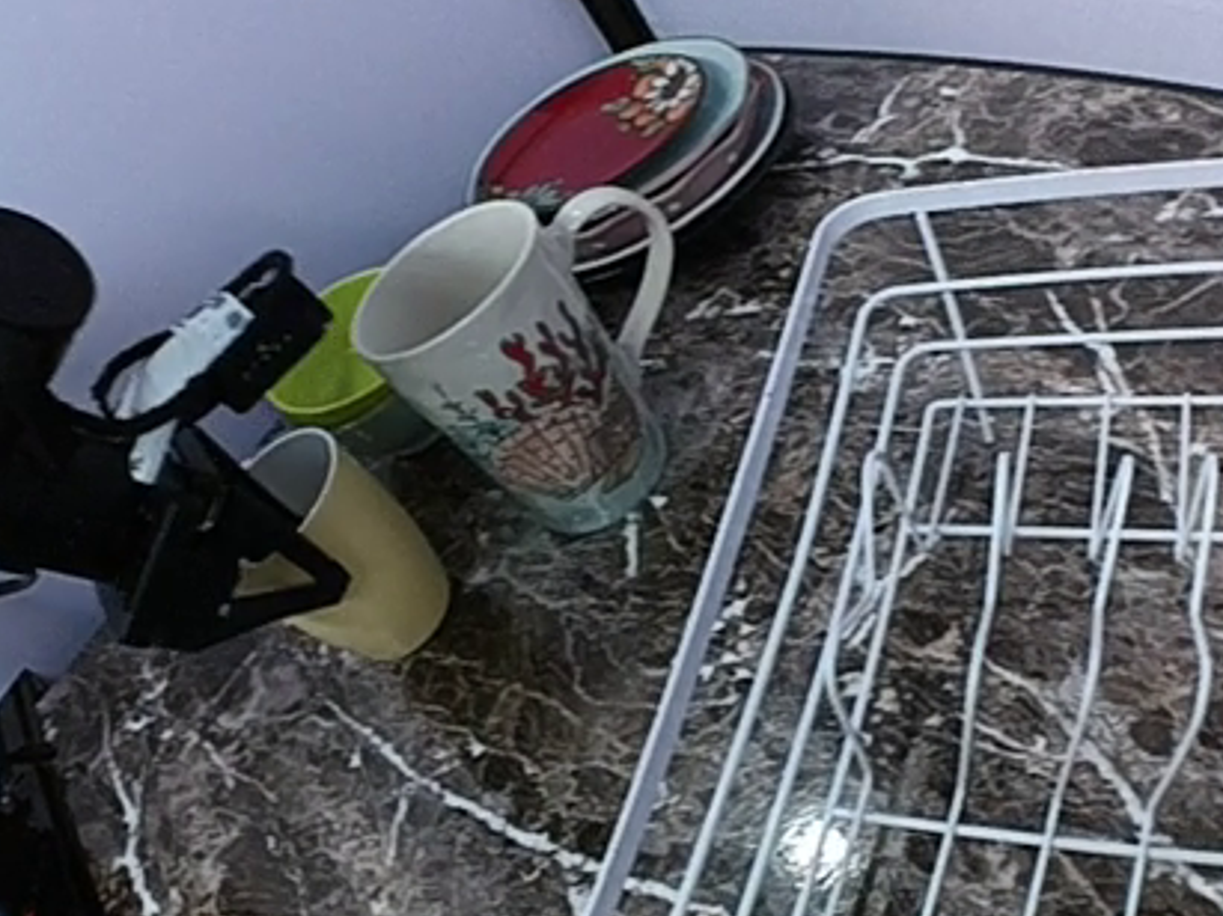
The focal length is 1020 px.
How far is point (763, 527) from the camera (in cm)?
42.8
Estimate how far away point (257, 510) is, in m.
0.38
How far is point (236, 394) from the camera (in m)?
0.37
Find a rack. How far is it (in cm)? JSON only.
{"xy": [1135, 682], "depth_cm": 30.2}
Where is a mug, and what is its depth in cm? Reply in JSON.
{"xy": [480, 325], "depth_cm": 37.9}
